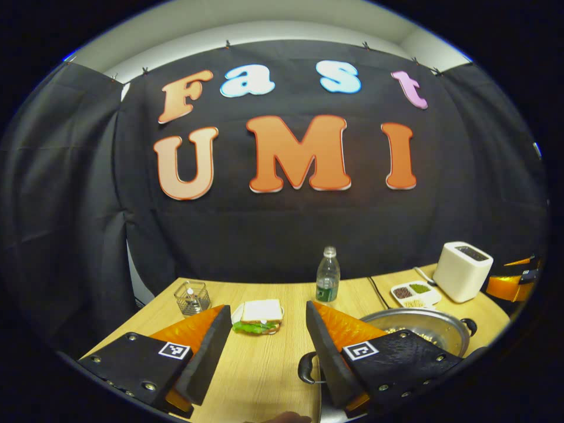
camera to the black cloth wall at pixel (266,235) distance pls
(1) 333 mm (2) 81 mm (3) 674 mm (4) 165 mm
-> 3
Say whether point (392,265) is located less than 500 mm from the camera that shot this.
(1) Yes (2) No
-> 2
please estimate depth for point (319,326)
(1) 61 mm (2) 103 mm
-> 2
